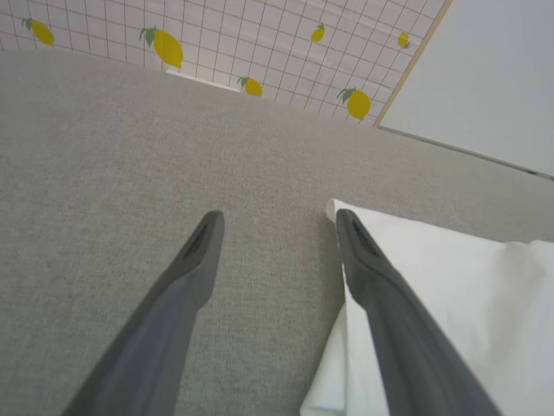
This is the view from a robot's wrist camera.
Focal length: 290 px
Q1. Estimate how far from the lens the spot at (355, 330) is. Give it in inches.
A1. Roughly 6.7 inches from the viewpoint.

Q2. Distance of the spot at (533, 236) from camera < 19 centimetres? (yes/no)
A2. no

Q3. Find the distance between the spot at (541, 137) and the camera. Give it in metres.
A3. Around 1.236 metres.

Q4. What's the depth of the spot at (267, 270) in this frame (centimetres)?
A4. That's 19.9 centimetres.

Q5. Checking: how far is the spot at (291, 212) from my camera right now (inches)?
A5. I'd estimate 9.5 inches.

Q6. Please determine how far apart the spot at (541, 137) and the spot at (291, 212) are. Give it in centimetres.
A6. About 154.7 centimetres, straight-line.

